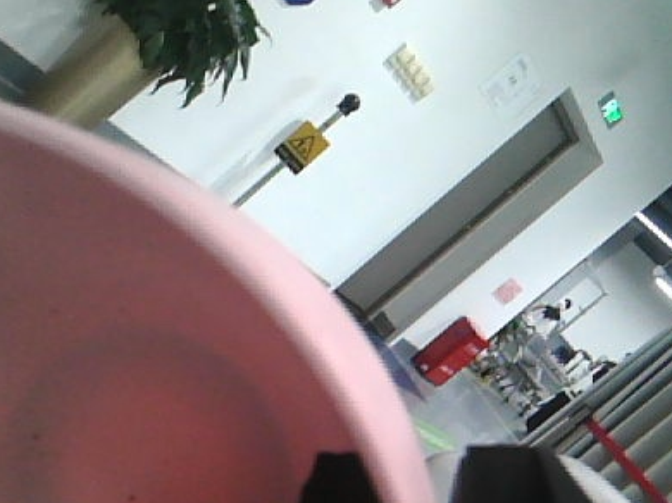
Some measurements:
Q: Estimate the true distance between pixel column 4, row 276 and pixel column 173, row 440. Answer in a sentence.
A: From pixel column 4, row 276 to pixel column 173, row 440 it is 1.6 inches.
Q: Estimate the true distance between pixel column 214, row 254 and pixel column 541, row 479. Answer in a sentence.
A: From pixel column 214, row 254 to pixel column 541, row 479 it is 1.9 inches.
Q: Estimate the true distance between pixel column 273, row 245 and pixel column 402, row 459. Answer in a sentence.
A: From pixel column 273, row 245 to pixel column 402, row 459 it is 1.3 inches.
